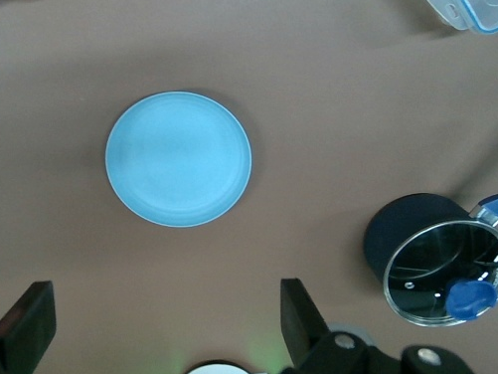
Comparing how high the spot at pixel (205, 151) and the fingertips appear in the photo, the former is higher.
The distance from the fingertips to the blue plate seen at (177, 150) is 385 mm.
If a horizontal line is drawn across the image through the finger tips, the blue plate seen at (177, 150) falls above it.
